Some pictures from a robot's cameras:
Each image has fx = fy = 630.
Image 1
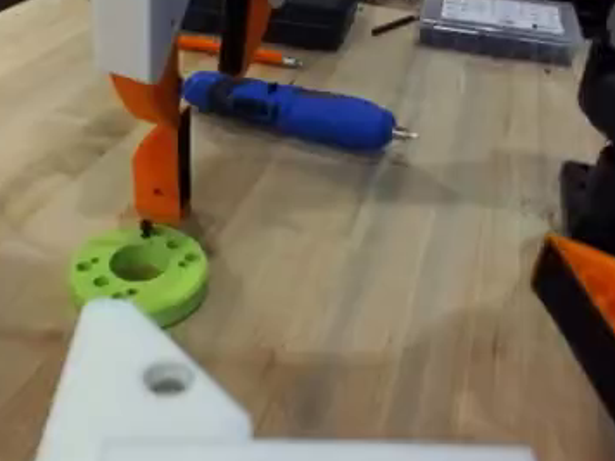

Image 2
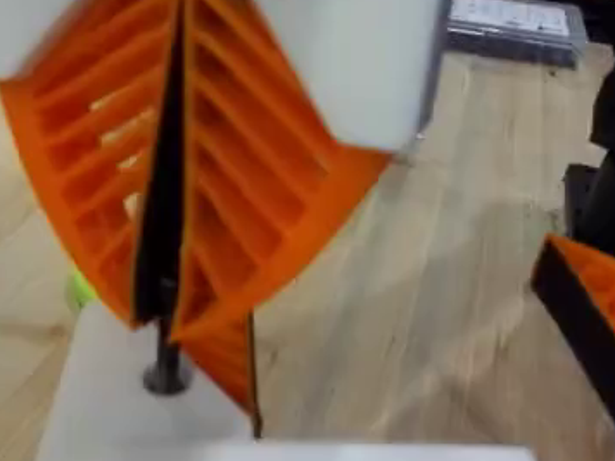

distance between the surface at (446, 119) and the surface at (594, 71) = 0.27 m
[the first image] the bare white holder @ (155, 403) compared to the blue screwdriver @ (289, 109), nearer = the bare white holder
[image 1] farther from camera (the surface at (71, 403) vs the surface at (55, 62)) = the surface at (55, 62)
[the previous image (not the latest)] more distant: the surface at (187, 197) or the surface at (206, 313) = the surface at (187, 197)
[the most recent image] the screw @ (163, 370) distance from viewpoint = 0.14 m
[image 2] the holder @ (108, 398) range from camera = 0.12 m
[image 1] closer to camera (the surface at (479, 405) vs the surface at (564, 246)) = the surface at (564, 246)
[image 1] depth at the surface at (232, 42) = 0.40 m
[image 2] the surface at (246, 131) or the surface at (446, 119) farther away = the surface at (446, 119)
